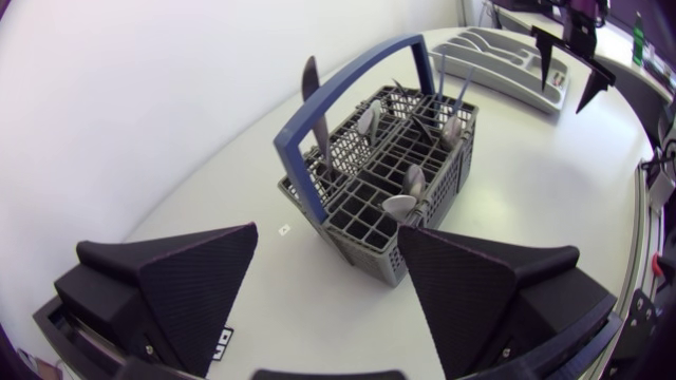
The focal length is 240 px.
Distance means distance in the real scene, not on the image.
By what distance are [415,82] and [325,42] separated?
0.334 metres

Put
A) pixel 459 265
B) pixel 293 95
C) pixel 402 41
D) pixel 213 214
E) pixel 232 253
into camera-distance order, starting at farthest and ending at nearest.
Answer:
pixel 293 95, pixel 213 214, pixel 402 41, pixel 232 253, pixel 459 265

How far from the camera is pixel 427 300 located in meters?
0.078

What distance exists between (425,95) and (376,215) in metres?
0.183

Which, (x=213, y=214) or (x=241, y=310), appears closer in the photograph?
(x=241, y=310)

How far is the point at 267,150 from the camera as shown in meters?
0.536

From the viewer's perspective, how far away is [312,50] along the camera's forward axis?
2.202ft

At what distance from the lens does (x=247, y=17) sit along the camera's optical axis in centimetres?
51.2

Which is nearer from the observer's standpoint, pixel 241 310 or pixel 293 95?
pixel 241 310

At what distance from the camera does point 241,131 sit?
25.92 inches

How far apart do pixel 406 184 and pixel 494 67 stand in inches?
19.47

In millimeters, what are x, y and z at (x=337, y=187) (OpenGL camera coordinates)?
(9, -15, -233)

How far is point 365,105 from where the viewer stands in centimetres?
31.4

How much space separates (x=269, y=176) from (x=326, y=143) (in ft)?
0.871

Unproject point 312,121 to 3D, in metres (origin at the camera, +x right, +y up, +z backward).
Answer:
(-0.011, 0.036, -0.166)

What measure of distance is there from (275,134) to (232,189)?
0.172 metres

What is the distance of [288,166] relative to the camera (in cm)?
17.0

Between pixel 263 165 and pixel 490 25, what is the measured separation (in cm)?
158.1

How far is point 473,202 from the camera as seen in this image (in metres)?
0.291

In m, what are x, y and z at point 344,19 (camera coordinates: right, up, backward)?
(0.056, 0.511, -0.682)

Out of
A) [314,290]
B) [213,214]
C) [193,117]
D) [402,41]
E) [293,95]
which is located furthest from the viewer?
[293,95]

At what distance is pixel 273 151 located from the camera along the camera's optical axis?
0.527 meters

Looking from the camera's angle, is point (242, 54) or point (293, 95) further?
point (293, 95)
